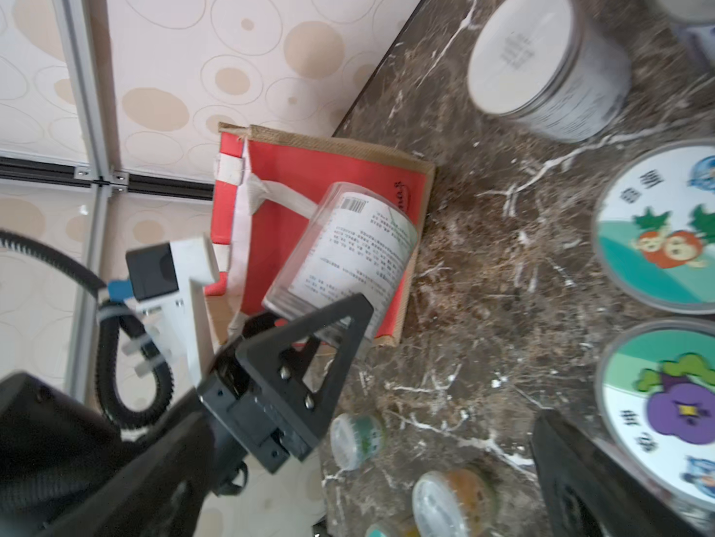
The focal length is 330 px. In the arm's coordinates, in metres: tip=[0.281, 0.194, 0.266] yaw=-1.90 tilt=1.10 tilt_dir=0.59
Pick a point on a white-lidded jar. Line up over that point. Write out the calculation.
White-lidded jar: at (548, 71)
Where the gripper would land: (628, 357)
Gap right in the image ≈ -0.027 m
Gap up in the image ≈ 0.169 m
Image right, in the arm's axes = (cos(yaw), sin(yaw)) = (cos(-1.90), sin(-1.90)) = (-0.323, -0.946)
Image up, in the arm's axes = (-sin(yaw), cos(yaw)) = (0.946, -0.323)
Move = gap right × image right + gap up × image up = -0.027 × (-0.323, -0.946) + 0.169 × (0.946, -0.323) = (0.169, -0.029) m
Target = tip + move = (0.281, 0.194) + (0.169, -0.029) = (0.450, 0.165) m
Distance to move = √(0.169² + (-0.029)²) = 0.171 m
Lined up already (within 0.02 m)? 0.171 ≥ 0.02, so no
